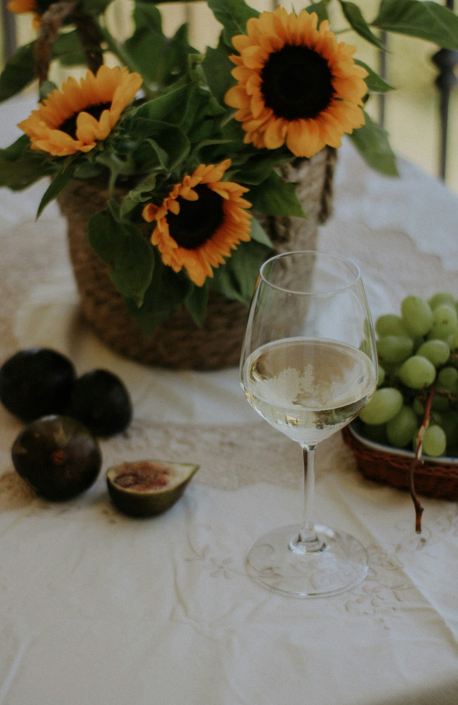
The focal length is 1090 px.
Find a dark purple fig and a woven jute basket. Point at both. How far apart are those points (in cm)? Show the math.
Dark purple fig: at (57, 457), depth ~ 69.8 cm
Woven jute basket: at (220, 308), depth ~ 82.7 cm
Gap across the image ~ 14.4 cm
Depth gap = 82.7 - 69.8 = 12.9 cm
Total distance = sqrt(gap across the image**2 + depth gap**2) = sqrt(14.4**2 + 12.9**2) = 19.3 cm
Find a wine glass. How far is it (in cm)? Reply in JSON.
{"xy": [308, 400], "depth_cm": 61.1}
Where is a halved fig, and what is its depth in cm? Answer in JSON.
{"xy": [148, 486], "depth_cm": 69.7}
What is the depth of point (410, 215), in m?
1.053
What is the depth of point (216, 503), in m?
0.713
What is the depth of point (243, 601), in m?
0.632
